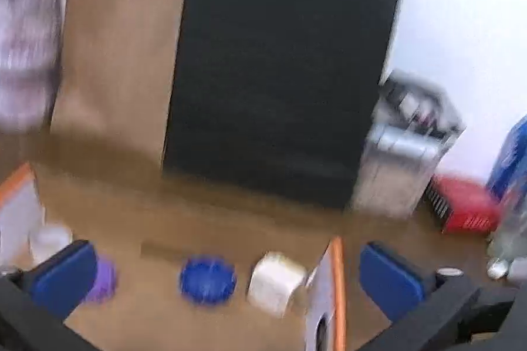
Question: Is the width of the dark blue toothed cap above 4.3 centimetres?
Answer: Yep.

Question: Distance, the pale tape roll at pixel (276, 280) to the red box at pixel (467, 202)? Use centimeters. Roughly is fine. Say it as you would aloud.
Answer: Thirty-four centimetres.

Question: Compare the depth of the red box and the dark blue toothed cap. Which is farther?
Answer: The red box.

